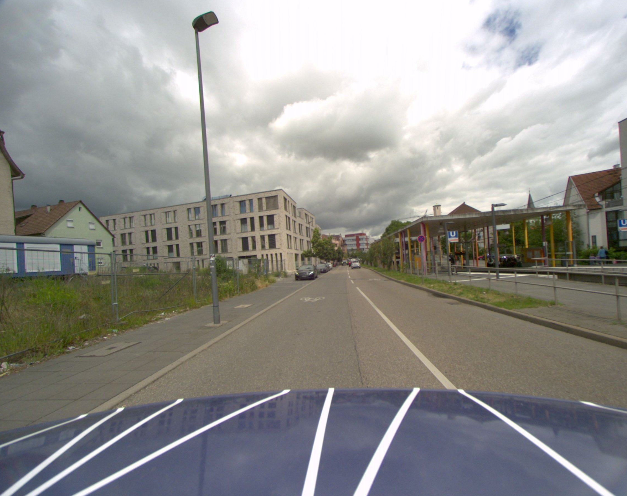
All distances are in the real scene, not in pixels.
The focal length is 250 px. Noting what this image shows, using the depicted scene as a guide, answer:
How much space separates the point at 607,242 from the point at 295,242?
47.3 meters

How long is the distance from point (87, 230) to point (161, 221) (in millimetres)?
15283

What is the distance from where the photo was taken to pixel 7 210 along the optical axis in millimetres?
17826

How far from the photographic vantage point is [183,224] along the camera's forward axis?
167 feet

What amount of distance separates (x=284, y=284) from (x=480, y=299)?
46.6ft

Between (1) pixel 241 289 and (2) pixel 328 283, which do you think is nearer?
(1) pixel 241 289

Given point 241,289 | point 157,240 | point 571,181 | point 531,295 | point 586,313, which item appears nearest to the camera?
point 586,313

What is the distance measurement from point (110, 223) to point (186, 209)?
19761mm

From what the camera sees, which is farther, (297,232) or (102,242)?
(297,232)

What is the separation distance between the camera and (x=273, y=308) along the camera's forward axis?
9533 millimetres

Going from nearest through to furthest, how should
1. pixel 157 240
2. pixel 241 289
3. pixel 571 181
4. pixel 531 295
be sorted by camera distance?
pixel 531 295 < pixel 241 289 < pixel 571 181 < pixel 157 240

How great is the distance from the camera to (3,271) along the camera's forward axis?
1510 cm

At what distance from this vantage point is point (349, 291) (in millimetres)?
14885

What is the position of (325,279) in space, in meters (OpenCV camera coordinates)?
(1.25, 2.95, 23.04)

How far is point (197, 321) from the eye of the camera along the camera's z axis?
8.08 metres

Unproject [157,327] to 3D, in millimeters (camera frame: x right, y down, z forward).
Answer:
(-4488, 2307, 7560)

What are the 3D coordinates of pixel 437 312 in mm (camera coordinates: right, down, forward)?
(4021, 2072, 7741)

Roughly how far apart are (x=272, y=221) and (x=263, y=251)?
5.59 m

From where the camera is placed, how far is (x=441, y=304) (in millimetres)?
9003

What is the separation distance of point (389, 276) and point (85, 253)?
22592mm

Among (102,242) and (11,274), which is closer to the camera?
(11,274)

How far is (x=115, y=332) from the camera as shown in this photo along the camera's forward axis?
259 inches

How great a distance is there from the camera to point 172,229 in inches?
2040
